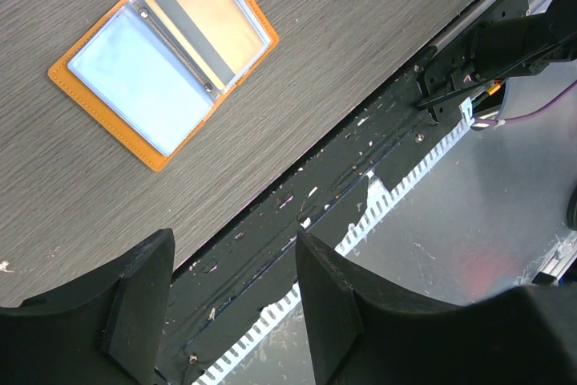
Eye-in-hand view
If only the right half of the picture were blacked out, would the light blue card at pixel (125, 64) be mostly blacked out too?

no

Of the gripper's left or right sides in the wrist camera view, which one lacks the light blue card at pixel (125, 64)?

right

